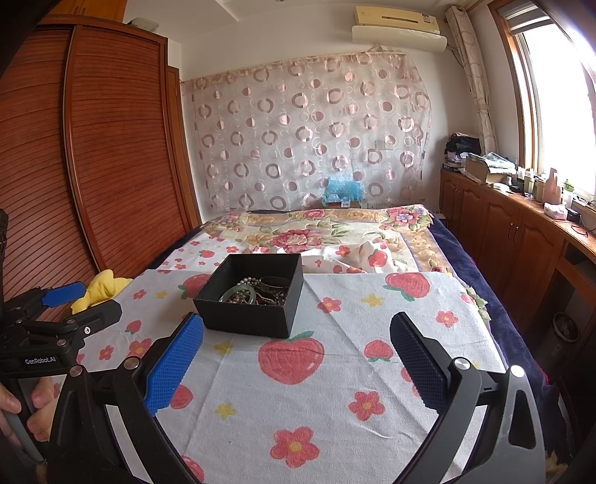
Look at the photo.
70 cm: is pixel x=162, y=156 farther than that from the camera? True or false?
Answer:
True.
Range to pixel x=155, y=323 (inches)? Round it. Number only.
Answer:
12
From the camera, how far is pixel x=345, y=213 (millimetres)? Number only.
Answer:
1367
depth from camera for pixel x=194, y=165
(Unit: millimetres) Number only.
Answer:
2082
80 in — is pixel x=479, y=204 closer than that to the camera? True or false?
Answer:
True.
